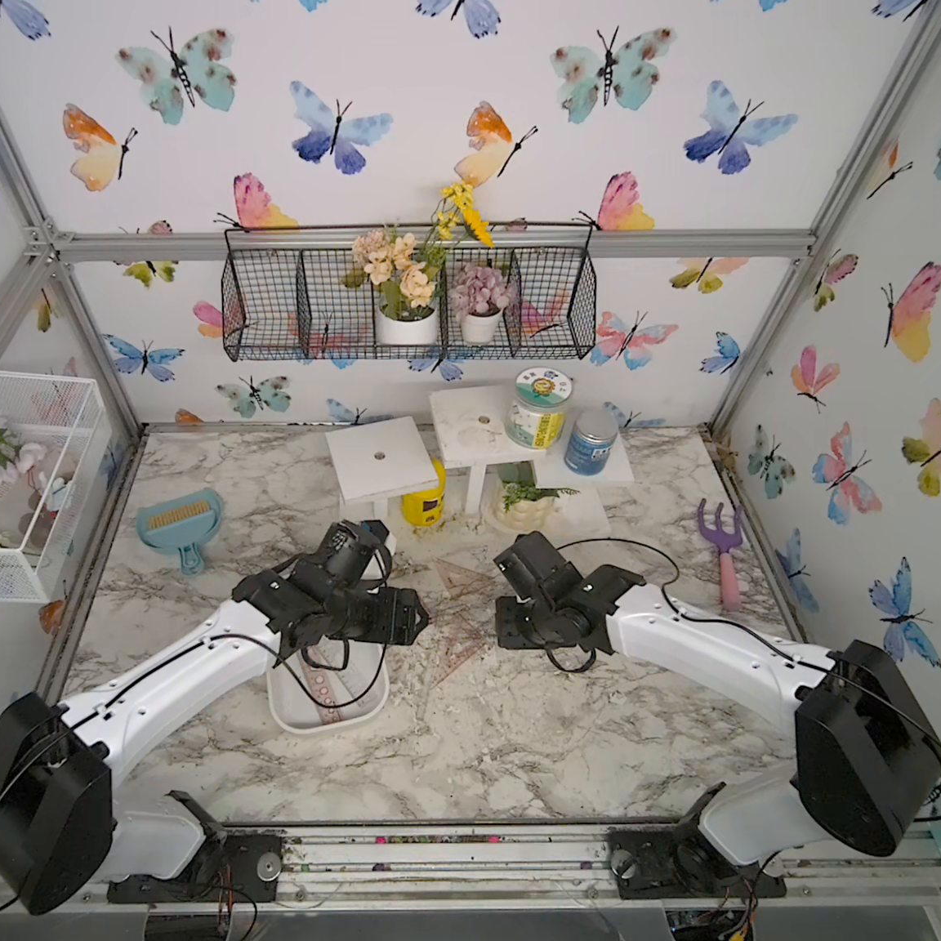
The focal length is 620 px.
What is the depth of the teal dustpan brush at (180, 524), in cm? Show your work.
Edges: (138, 535), (221, 513)
Actual size ≈ 14.3 cm
Size in the image = √((221 - 138)² + (535 - 513)²) = 86 px
Depth = focal length · actual size / size in the image = 620 · 14.3 / 86 = 103.1 cm
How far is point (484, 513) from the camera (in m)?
1.09
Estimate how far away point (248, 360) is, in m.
0.96
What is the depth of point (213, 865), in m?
0.67
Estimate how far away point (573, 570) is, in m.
0.69
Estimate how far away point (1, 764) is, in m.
0.43
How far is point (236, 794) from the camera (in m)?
0.81
